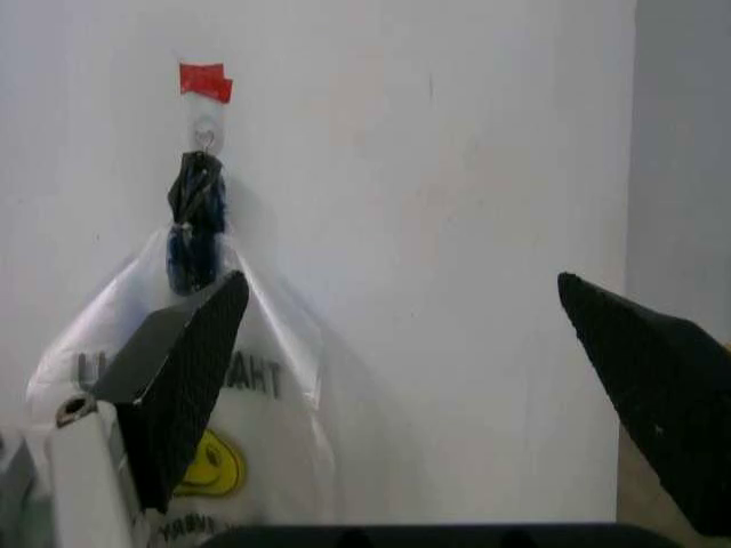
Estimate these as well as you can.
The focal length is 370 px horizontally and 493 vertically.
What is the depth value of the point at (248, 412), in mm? approximately 412 millimetres
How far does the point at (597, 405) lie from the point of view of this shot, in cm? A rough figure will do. approximately 45 centimetres
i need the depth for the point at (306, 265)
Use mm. approximately 438 millimetres
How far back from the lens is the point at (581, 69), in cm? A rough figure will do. approximately 44 centimetres
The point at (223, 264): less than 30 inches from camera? yep
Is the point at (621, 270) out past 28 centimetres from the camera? yep
